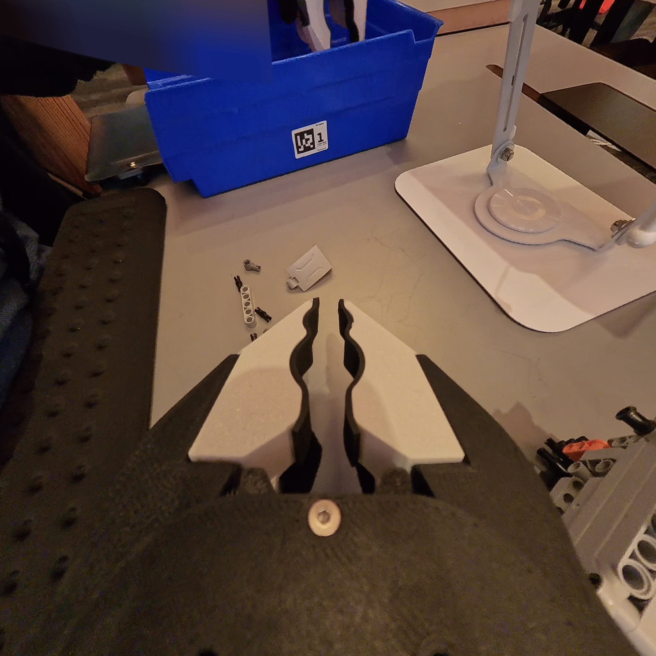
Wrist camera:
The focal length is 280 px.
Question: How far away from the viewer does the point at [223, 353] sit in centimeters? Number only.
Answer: 21.5

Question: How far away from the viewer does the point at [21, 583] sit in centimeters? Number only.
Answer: 13.4

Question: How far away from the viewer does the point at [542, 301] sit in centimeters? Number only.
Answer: 21.7

